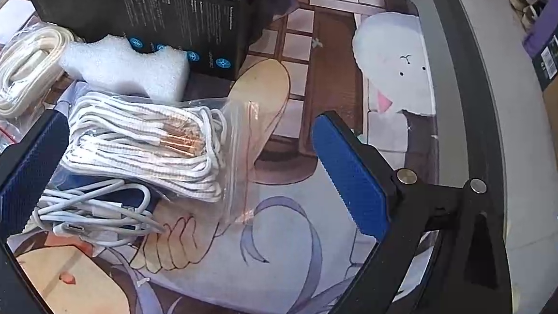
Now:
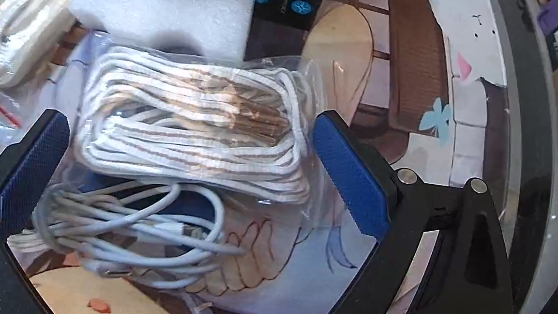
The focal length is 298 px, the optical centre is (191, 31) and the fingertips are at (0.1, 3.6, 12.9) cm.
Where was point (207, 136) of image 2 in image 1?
[145, 150]
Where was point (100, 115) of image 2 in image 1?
[77, 134]
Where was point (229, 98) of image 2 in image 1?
[163, 126]
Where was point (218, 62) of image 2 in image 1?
[158, 102]
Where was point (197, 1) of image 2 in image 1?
[146, 61]
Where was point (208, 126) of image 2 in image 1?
[147, 144]
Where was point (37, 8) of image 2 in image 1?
[35, 62]
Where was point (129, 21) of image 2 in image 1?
[100, 74]
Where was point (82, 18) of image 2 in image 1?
[68, 71]
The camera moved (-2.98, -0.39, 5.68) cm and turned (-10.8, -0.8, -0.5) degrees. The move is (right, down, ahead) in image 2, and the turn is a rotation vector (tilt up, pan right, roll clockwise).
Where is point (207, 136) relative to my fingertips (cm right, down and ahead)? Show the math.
Match in image 1: (145, 150)
Lens distortion: too large to triangulate
Estimated depth ≈ 10.7 cm
Right of the camera = (x - centre x) × depth / focal length = (207 - 191) × 10.7 / 298 = 0.6 cm
Down from the camera = (y - centre y) × depth / focal length = (136 - 31) × 10.7 / 298 = 3.8 cm
Offset = (right, down, depth) - fingertips = (0.6, 3.8, 10.7) - (0.1, 3.6, 12.9) = (0.5, 0.2, -2.2) cm
Would closing now pinch that exact spot? yes
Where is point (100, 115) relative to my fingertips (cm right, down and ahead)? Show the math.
Match in image 1: (77, 134)
Lens distortion: too large to triangulate
Estimated depth ≈ 11.3 cm
Right of the camera ≈ -3.7 cm
Down from the camera ≈ 3.4 cm
Offset = (right, down, depth) - fingertips = (-3.7, 3.4, 11.3) - (0.1, 3.6, 12.9) = (-3.8, -0.2, -1.6) cm
Would closing now pinch that exact spot? maybe
